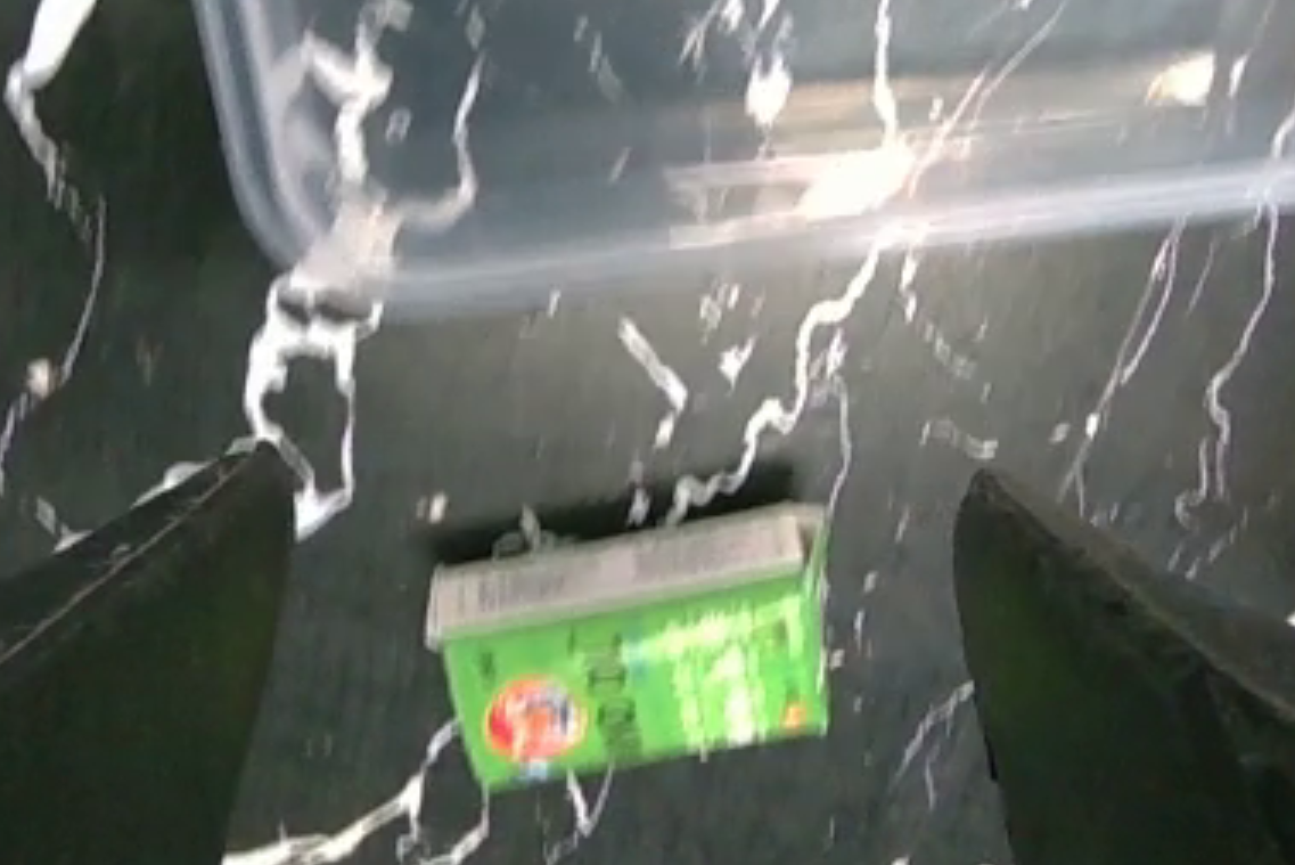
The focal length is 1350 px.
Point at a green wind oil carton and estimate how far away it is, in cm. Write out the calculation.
Pixel: (661, 644)
Edge pixels: (449, 679), (823, 616)
Size in pixels = √((823 - 449)² + (679 - 616)²) = 379 px
True size ≈ 5.6 cm
Depth = focal length · true size / size in pixels = 1350 · 5.6 / 379 = 19.9 cm
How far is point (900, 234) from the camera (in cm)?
19.7
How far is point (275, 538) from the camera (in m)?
0.145
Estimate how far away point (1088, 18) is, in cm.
18.6
